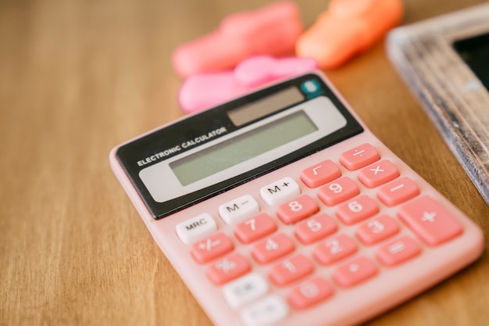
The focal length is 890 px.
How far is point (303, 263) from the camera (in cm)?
30.3
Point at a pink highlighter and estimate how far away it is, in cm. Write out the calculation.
Position in the image: (239, 80)
Edges: (178, 98), (314, 60)
Size in the image = √((314 - 178)² + (98 - 60)²) = 141 px
Actual size ≈ 6.4 cm
Depth = focal length · actual size / size in the image = 890 · 6.4 / 141 = 40.4 cm
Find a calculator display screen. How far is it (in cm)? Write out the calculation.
Position in the image: (235, 144)
Edges: (132, 181), (343, 104)
Size in the image = √((343 - 132)² + (181 - 104)²) = 225 px
Actual size ≈ 8.9 cm
Depth = focal length · actual size / size in the image = 890 · 8.9 / 225 = 35.2 cm
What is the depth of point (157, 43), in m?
0.47
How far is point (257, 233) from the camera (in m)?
0.32
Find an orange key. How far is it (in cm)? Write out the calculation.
Position in the image: (310, 293)
Edges: (289, 302), (330, 284)
Size in the image = √((330 - 289)² + (302 - 284)²) = 45 px
Actual size ≈ 1.5 cm
Depth = focal length · actual size / size in the image = 890 · 1.5 / 45 = 29.7 cm
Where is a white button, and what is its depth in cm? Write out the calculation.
Position in the image: (244, 289)
Edges: (224, 298), (265, 281)
Size in the image = √((265 - 224)² + (298 - 281)²) = 44 px
Actual size ≈ 1.5 cm
Depth = focal length · actual size / size in the image = 890 · 1.5 / 44 = 30.3 cm
